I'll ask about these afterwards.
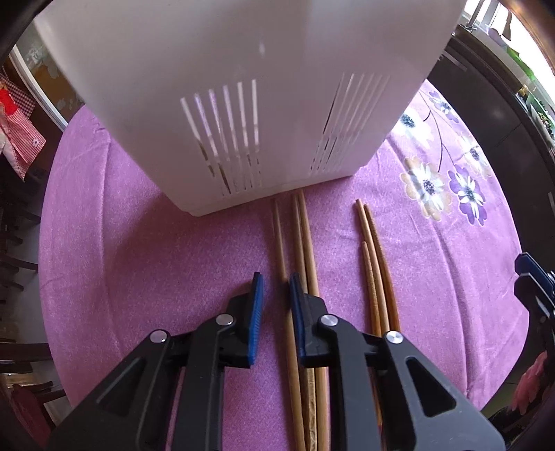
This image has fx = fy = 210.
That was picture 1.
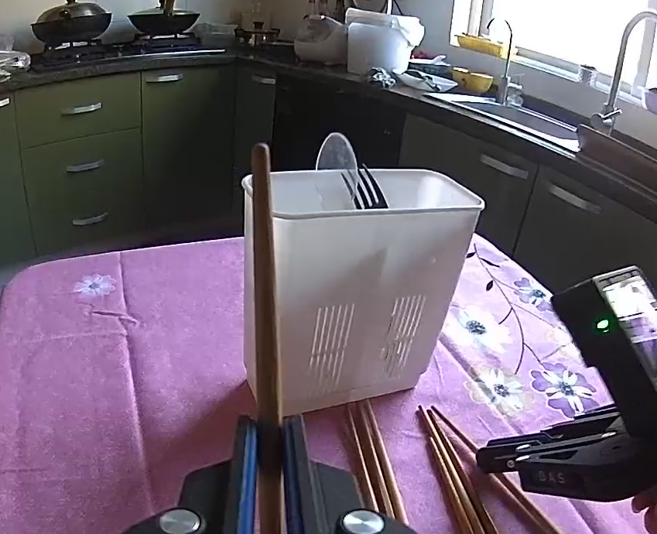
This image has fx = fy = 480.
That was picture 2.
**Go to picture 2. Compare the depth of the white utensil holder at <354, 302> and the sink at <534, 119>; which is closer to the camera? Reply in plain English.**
In the depth comparison of the white utensil holder at <354, 302> and the sink at <534, 119>, the closer one is the white utensil holder.

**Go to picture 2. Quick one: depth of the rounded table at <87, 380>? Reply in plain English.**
From the lens, the rounded table at <87, 380> is about 31.9cm away.

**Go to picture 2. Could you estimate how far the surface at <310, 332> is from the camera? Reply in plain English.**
The depth of the surface at <310, 332> is 28.3cm.

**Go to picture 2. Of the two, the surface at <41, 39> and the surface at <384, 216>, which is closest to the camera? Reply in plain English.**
Out of the surface at <41, 39> and the surface at <384, 216>, closest to the camera is the surface at <384, 216>.

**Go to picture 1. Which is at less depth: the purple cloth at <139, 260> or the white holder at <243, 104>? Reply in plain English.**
Depth-wise, of the purple cloth at <139, 260> and the white holder at <243, 104>, the nearer is the white holder.

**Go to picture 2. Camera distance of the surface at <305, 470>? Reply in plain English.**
Looking through the camera, the surface at <305, 470> is about 9.1cm away.

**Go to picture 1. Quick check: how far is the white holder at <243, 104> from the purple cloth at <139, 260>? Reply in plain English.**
The direct distance between the white holder at <243, 104> and the purple cloth at <139, 260> works out to 12.7cm.

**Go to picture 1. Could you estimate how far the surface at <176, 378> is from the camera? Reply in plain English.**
In camera coordinates, the surface at <176, 378> has a depth of 6.0cm.

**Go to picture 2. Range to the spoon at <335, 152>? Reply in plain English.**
The spoon at <335, 152> appears at a camera distance of 28.9cm.

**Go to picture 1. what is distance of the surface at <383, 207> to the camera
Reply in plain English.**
The image puts the surface at <383, 207> at a depth of 14.7cm.

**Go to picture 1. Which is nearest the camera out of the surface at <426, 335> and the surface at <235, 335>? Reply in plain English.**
Of the surface at <426, 335> and the surface at <235, 335>, the lower depth value goes to the surface at <235, 335>.

